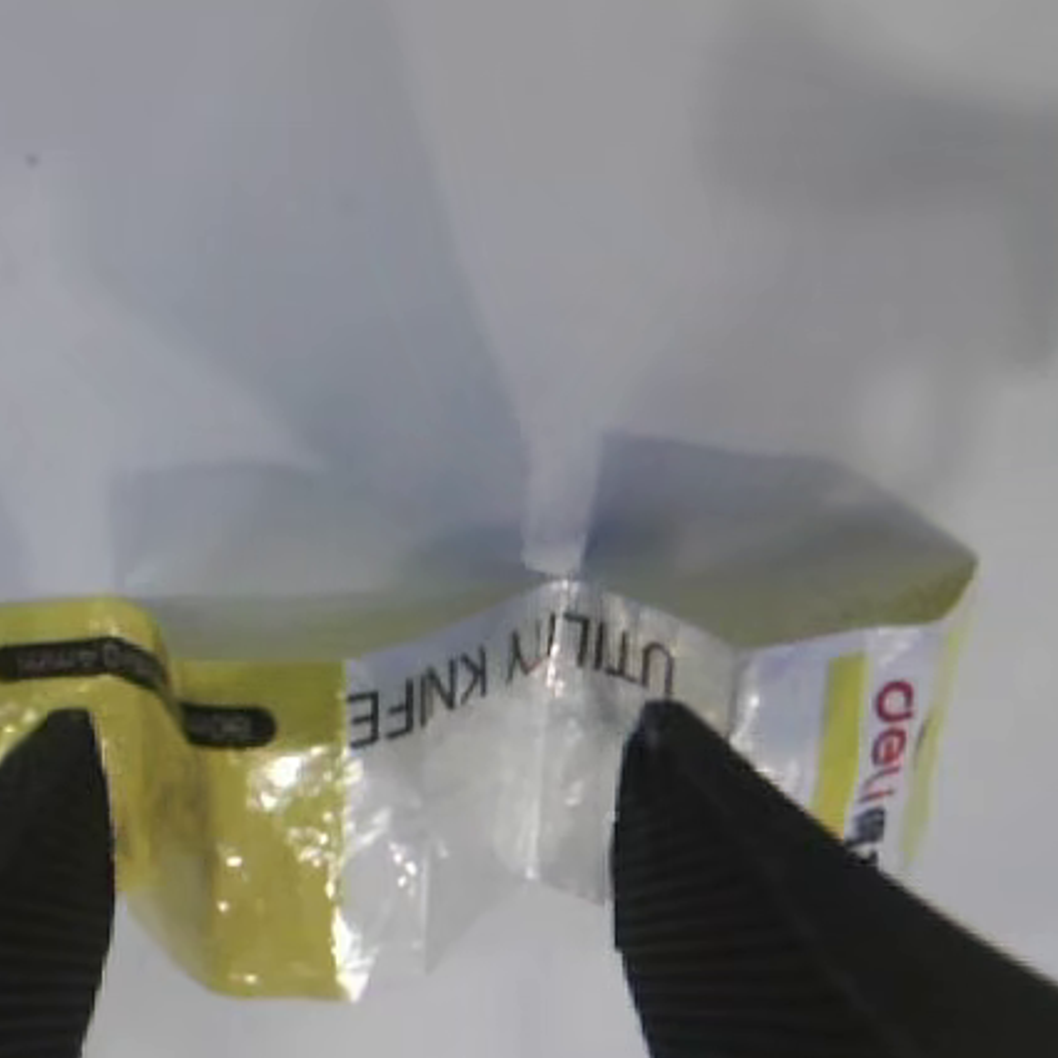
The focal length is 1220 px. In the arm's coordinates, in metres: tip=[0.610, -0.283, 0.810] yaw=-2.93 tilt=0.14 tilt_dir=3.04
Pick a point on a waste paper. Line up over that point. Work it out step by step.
Waste paper: at (314, 782)
Spot straight below the gripper: (359, 742)
Error right in the image ≈ -0.005 m
Error up in the image ≈ -0.002 m
Image right, in the arm's axes = (cos(yaw), sin(yaw)) = (cos(-2.93), sin(-2.93)) = (-0.978, -0.210)
Image up, in the arm's axes = (-sin(yaw), cos(yaw)) = (0.210, -0.978)
Move = error right × image right + error up × image up = -0.005 × (-0.978, -0.210) + (-0.002) × (0.210, -0.978) = (0.004, 0.003) m
Target = tip + move = (0.610, -0.283) + (0.004, 0.003) = (0.614, -0.280) m
Distance to move = √(0.004² + 0.003²) = 0.005 m
Lined up already (within 0.02 m)? 0.005 < 0.02, so yes
